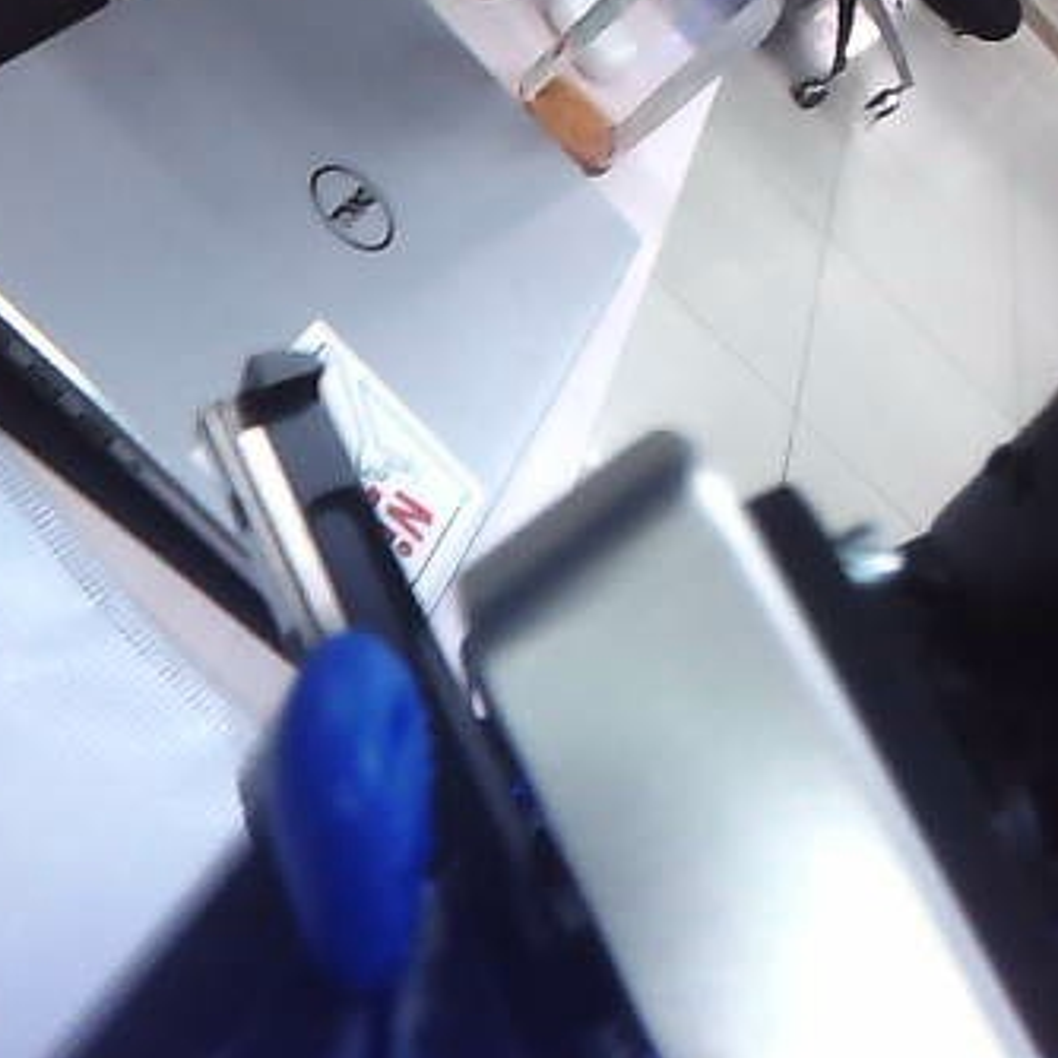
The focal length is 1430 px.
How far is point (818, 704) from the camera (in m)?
0.092
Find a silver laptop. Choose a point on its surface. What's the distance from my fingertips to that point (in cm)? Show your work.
Where the fingertips would meet: at (396, 935), depth ≈ 9.5 cm
Silver laptop: at (261, 150), depth ≈ 54.1 cm
Ahead = object depth - fingertip depth = 54.1 - 9.5 = 44.6 cm
Right of the fingertips ≈ -9.4 cm
Down from the fingertips ≈ -11.6 cm
Total distance = √(ahead² + right² + down²) = √(44.6² + (-9.4)² + (-11.6)²) = 47.0 cm
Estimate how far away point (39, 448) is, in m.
0.436
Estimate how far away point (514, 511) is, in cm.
54.8
